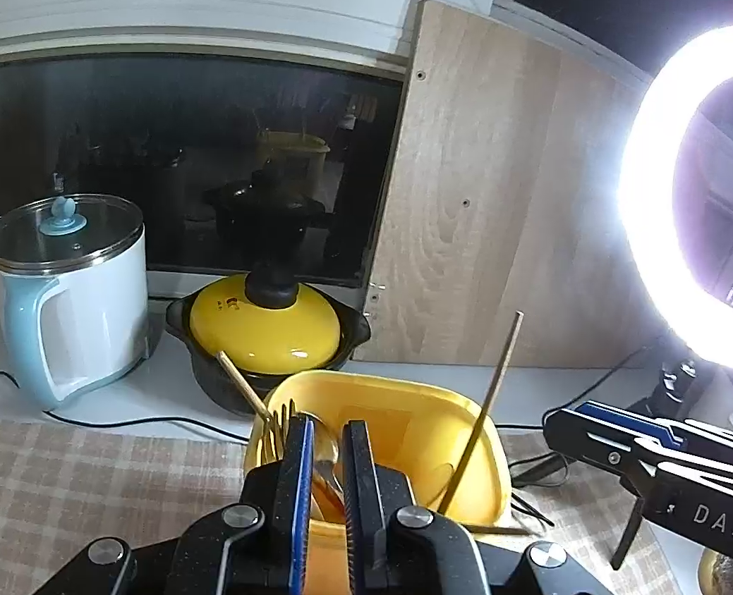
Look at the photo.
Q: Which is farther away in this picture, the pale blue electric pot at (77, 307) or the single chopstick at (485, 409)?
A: The pale blue electric pot.
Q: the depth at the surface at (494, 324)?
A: 53.8cm.
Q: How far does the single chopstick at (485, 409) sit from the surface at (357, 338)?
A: 18.6cm.
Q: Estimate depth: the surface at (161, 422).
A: 35.9cm.
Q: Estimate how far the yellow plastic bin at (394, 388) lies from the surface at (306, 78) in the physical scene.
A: 36.2cm.
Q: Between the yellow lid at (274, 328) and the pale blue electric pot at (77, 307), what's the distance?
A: 17.5cm.
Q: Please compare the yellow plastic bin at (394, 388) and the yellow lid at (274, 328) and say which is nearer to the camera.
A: The yellow plastic bin.
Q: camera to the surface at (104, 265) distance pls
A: 31.7cm.
